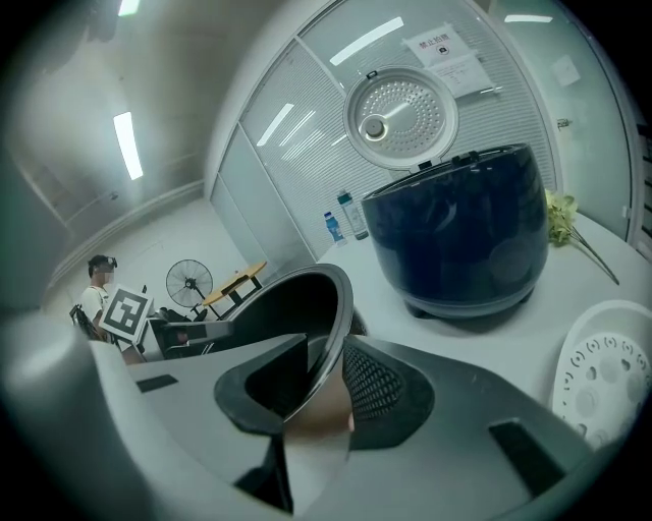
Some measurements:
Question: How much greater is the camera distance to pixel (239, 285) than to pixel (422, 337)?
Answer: Roughly 4.5 ft farther from the camera.

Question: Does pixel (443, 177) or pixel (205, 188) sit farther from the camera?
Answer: Pixel (205, 188) is the farther one.

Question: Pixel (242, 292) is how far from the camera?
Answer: 9.9 ft, roughly.

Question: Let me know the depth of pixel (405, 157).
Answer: Looks like 1.0 ft.

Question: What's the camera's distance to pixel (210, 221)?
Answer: It's roughly 9.2 ft from the lens.

